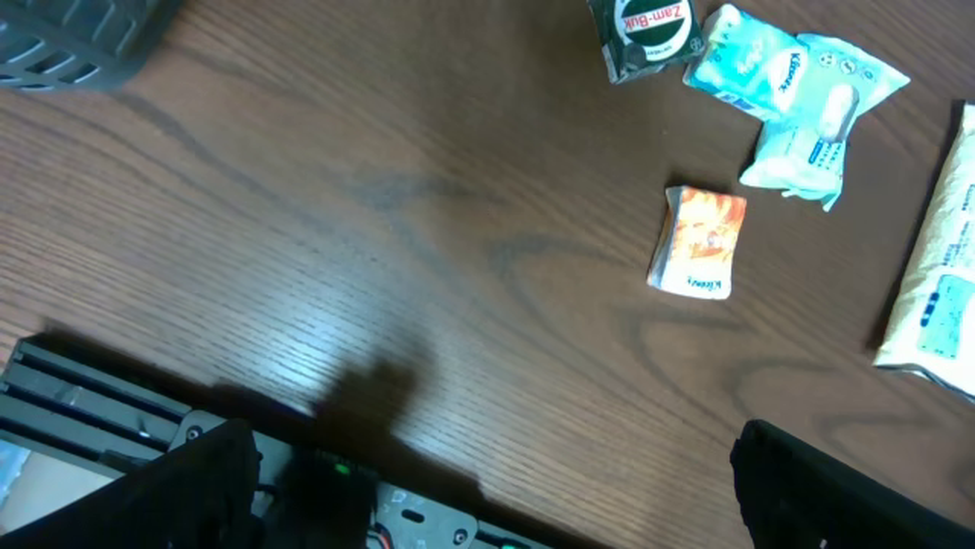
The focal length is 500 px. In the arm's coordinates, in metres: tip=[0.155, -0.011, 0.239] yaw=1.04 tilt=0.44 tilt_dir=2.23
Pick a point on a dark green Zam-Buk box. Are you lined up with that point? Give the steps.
Dark green Zam-Buk box: pixel (648, 29)
Going straight down, the gripper lands at: (427, 304)
Gap right in the image ≈ 0.144 m
Gap up in the image ≈ 0.185 m
Image right, in the arm's axes = (cos(yaw), sin(yaw)) = (cos(1.04), sin(1.04)) = (0.506, 0.862)
Image up, in the arm's axes = (-sin(yaw), cos(yaw)) = (-0.862, 0.506)
Move = gap right × image right + gap up × image up = 0.144 × (0.506, 0.862) + 0.185 × (-0.862, 0.506) = (-0.087, 0.218) m
New position = tip + move = (0.155, -0.011) + (-0.087, 0.218) = (0.068, 0.207) m
Length of the move = √((-0.087)² + 0.218²) = 0.235 m
Lined up (within 0.02 m)? 0.235 ≥ 0.02, so no
